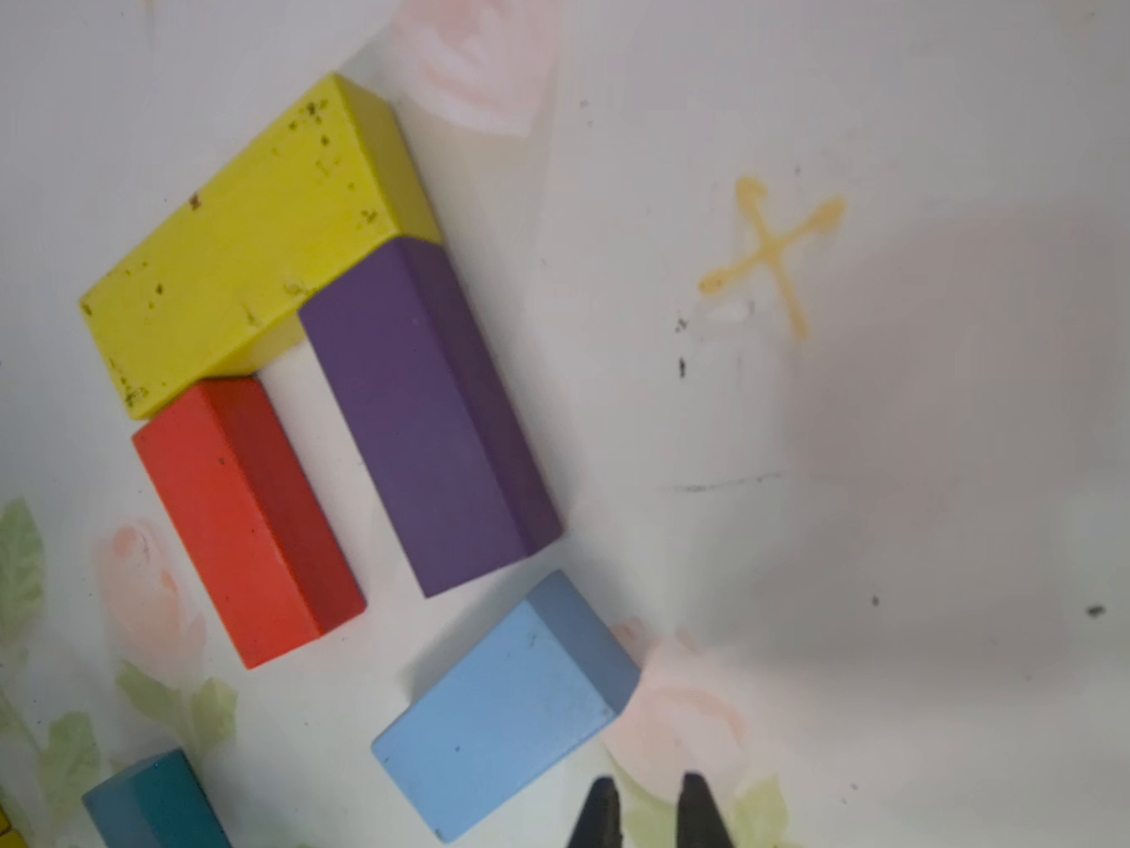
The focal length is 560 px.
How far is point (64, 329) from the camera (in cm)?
15.6
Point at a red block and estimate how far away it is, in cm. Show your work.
Location: (240, 516)
Opposite edges: (184, 546), (309, 486)
Size in the image = sqrt((309 - 184)**2 + (546 - 486)**2) = 139 px
Physical size ~ 3.3 cm
Distance from the camera = focal length * physical size / size in the image = 560 * 3.3 / 139 = 13.3 cm
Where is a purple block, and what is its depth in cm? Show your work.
Location: (423, 419)
Opposite edges: (356, 443), (501, 380)
Size in the image = sqrt((501 - 356)**2 + (443 - 380)**2) = 158 px
Physical size ~ 3.1 cm
Distance from the camera = focal length * physical size / size in the image = 560 * 3.1 / 158 = 11.0 cm
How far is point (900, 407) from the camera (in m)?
0.09
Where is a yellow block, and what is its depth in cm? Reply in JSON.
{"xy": [249, 246], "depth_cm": 11.2}
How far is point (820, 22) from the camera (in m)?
0.09
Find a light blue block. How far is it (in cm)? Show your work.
Location: (500, 706)
Opposite edges: (462, 658), (551, 767)
Size in the image = sqrt((551 - 462)**2 + (767 - 658)**2) = 141 px
Physical size ~ 2.7 cm
Distance from the camera = focal length * physical size / size in the image = 560 * 2.7 / 141 = 10.7 cm
